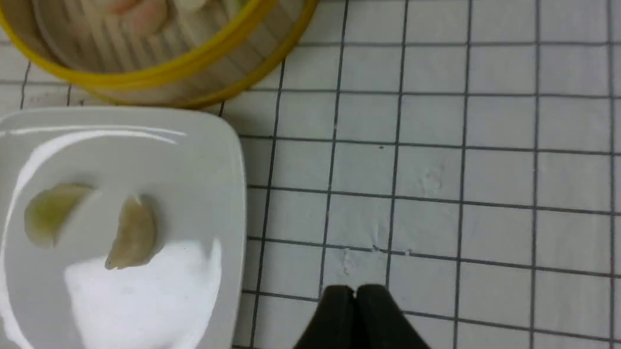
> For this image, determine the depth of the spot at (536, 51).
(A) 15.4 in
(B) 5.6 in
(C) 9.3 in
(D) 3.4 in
(A)
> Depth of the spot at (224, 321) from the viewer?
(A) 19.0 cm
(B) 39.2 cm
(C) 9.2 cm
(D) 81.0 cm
(B)
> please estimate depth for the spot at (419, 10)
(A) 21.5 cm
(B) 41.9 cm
(B)
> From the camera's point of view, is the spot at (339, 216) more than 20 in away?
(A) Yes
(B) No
(B)
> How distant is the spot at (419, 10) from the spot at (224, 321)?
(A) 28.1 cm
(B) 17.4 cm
(A)
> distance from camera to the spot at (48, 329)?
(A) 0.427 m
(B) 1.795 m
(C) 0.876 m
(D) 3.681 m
(A)
